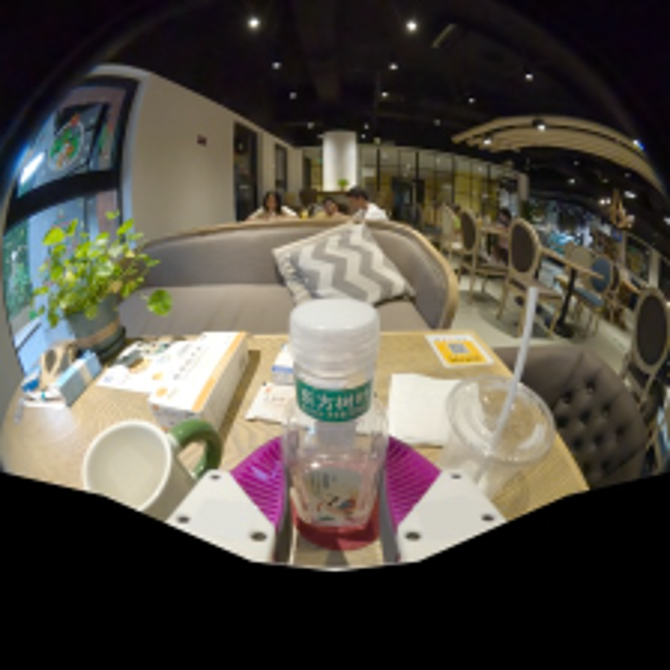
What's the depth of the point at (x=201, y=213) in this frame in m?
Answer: The estimated depth of the point at (x=201, y=213) from the camera is 2.19 meters.
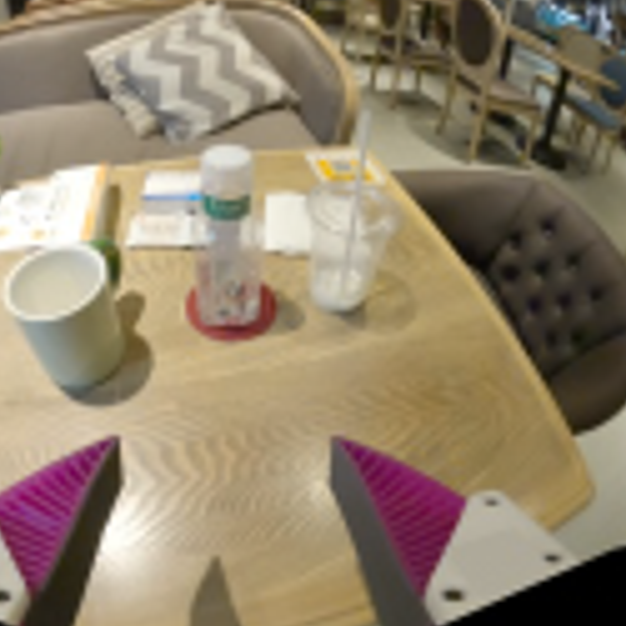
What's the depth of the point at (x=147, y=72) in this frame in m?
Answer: The estimated depth of the point at (x=147, y=72) from the camera is 1.02 meters.
